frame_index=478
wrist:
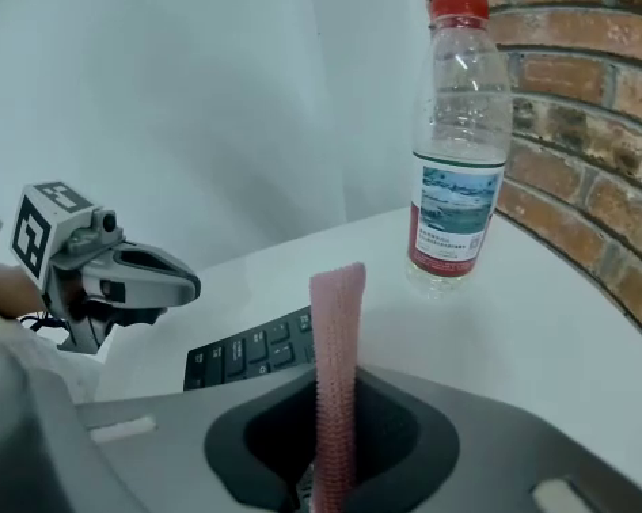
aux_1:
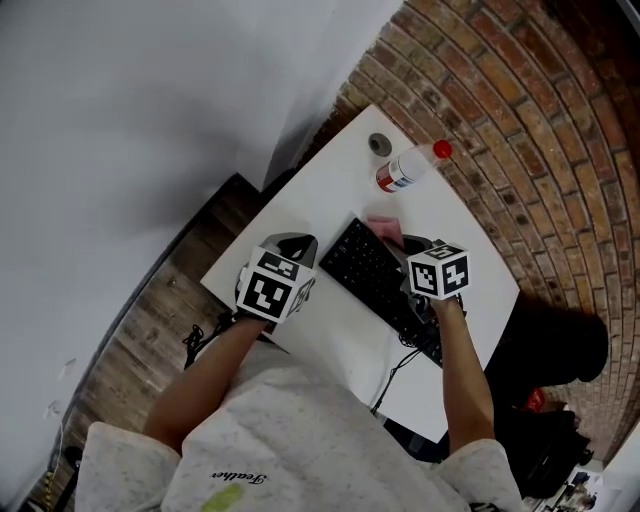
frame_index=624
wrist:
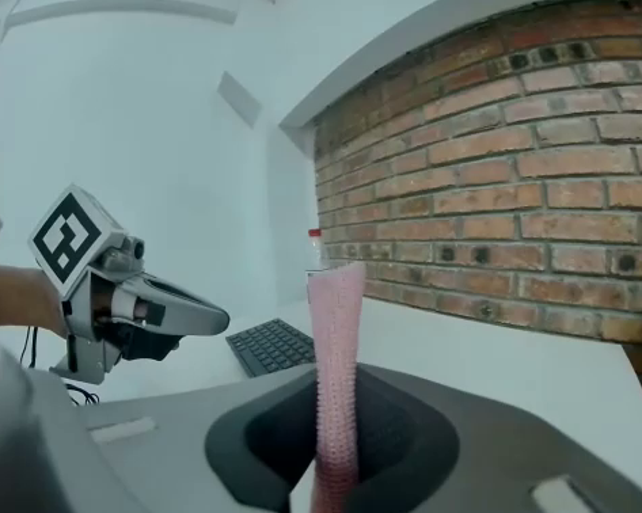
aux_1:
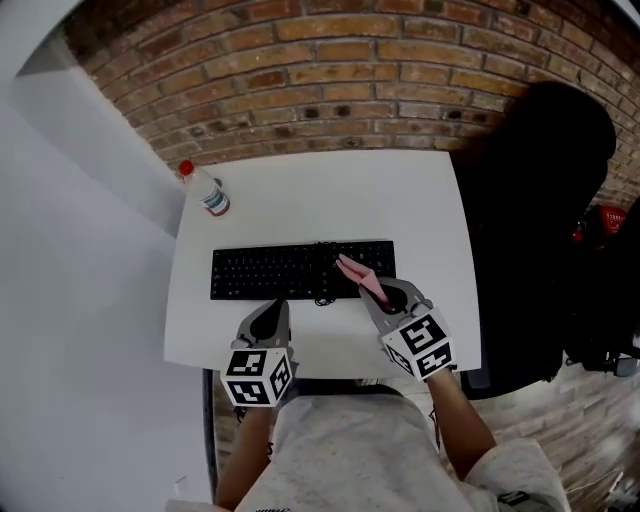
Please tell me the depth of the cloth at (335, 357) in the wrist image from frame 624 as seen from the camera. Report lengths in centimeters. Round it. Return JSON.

{"estimate_cm": 8}

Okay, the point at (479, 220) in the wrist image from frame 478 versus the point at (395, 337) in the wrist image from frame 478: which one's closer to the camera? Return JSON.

{"estimate": "point at (479, 220) in the wrist image from frame 478"}

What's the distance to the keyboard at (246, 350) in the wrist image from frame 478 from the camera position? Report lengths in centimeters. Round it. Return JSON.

{"estimate_cm": 15}

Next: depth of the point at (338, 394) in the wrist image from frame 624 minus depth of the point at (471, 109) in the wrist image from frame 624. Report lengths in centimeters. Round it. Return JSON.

{"estimate_cm": -25}

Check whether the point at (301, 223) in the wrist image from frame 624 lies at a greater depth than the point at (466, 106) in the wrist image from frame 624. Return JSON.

{"estimate": true}

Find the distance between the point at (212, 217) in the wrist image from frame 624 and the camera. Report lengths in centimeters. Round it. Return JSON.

{"estimate_cm": 72}

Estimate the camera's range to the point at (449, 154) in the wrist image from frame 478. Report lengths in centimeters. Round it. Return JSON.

{"estimate_cm": 10}

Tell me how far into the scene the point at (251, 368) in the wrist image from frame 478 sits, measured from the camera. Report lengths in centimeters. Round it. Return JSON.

{"estimate_cm": 13}

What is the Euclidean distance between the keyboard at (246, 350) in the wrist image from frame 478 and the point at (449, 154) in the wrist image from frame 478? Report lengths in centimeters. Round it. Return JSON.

{"estimate_cm": 19}

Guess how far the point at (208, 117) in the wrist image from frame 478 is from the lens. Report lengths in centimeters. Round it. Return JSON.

{"estimate_cm": 31}

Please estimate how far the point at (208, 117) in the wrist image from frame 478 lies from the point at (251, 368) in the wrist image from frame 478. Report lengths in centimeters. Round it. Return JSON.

{"estimate_cm": 40}

